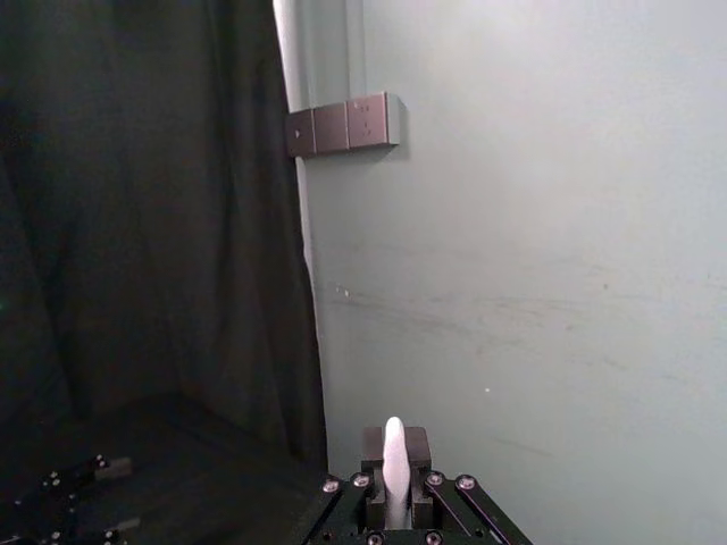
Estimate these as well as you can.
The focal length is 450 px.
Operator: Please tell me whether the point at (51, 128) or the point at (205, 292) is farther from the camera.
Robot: The point at (205, 292).
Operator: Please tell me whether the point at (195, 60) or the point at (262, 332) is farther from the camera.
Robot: The point at (262, 332).
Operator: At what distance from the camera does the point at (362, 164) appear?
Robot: Roughly 882mm.
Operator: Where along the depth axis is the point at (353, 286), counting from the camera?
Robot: Roughly 961mm.
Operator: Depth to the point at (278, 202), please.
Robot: Roughly 970mm.
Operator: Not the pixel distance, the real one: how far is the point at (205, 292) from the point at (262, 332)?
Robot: Roughly 159mm.
